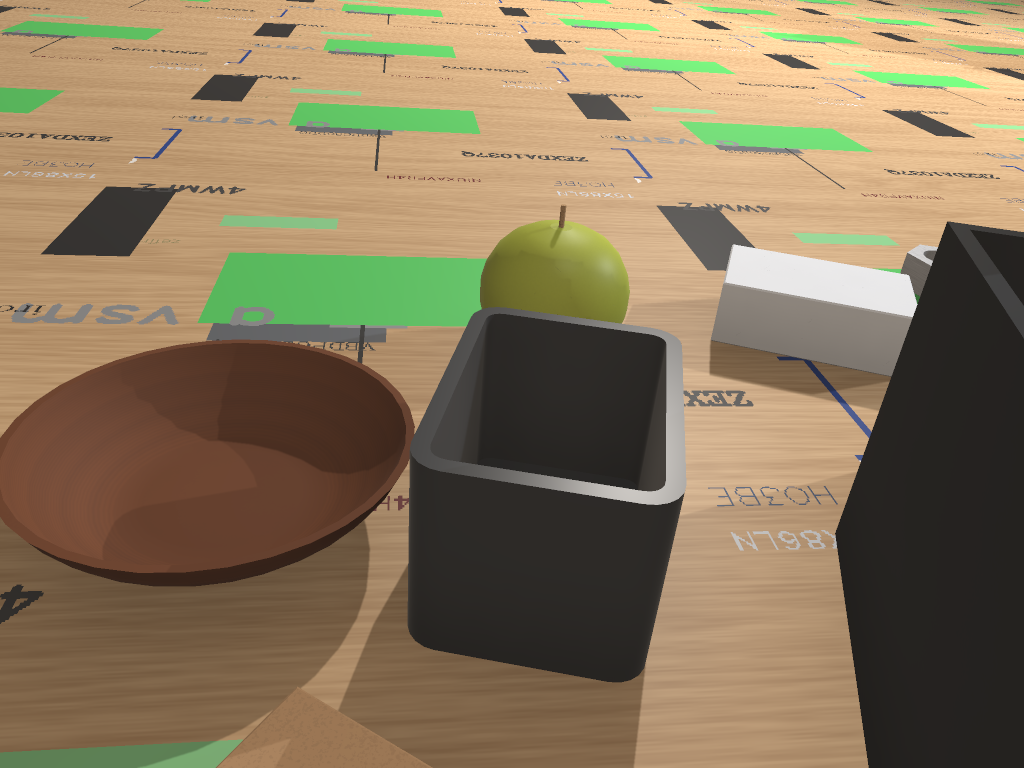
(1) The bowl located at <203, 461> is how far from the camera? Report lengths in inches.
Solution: 12.0
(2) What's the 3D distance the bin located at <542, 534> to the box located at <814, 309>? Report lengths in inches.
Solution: 9.8
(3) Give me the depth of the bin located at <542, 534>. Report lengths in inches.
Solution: 8.4
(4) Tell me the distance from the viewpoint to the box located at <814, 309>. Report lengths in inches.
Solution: 16.0
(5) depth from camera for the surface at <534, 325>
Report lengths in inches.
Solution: 11.4
